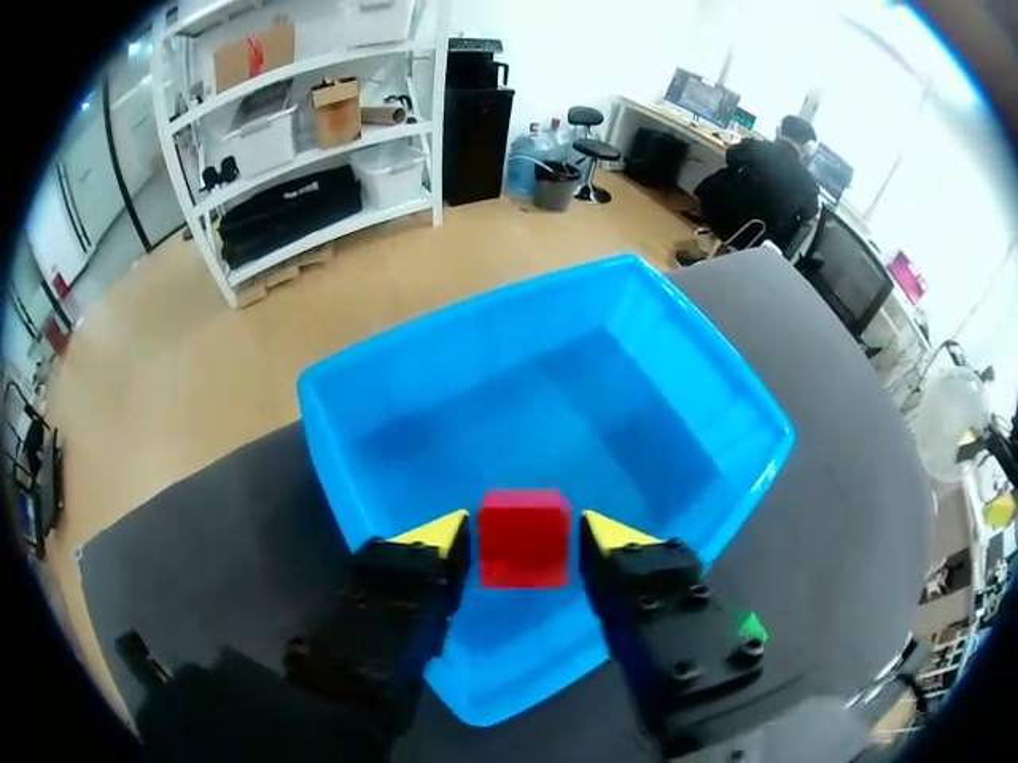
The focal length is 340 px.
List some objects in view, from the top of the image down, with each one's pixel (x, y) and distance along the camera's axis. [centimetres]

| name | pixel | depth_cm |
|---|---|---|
| black stool | [581, 118] | 152.1 |
| black bag | [654, 158] | 192.2 |
| white plastic storage box | [390, 175] | 116.0 |
| black trash can | [557, 182] | 154.5 |
| black bag | [282, 213] | 100.1 |
| white metal shelf | [369, 216] | 125.6 |
| blue plastic bin | [602, 385] | 23.4 |
| green block | [751, 625] | 13.0 |

